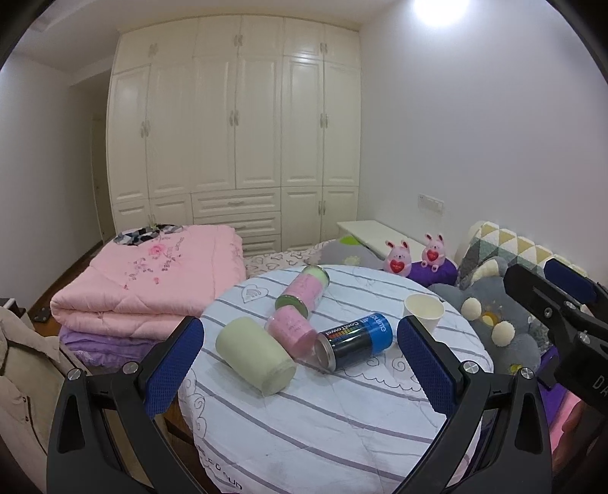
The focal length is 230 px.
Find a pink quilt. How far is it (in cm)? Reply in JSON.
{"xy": [133, 290], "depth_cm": 72.9}
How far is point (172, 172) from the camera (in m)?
1.674
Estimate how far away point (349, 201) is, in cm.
222.9
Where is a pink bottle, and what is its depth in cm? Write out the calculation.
Pixel: (288, 326)
Endpoints: (274, 312), (311, 350)
Size in the image = √((311 - 274)² + (350 - 312)²) = 53 px
True size ≈ 8.2 cm
Distance from the camera = focal length · true size / size in the image = 230 · 8.2 / 53 = 35.6 cm
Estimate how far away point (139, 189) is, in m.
1.621
